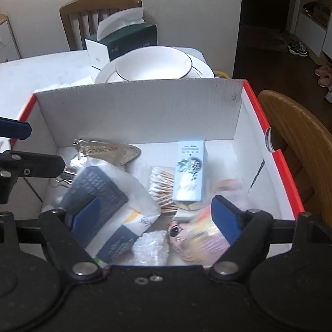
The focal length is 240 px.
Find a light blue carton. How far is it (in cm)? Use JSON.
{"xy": [189, 170], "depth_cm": 25.0}
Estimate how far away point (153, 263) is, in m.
0.217
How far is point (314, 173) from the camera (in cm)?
32.8
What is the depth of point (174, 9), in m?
1.079
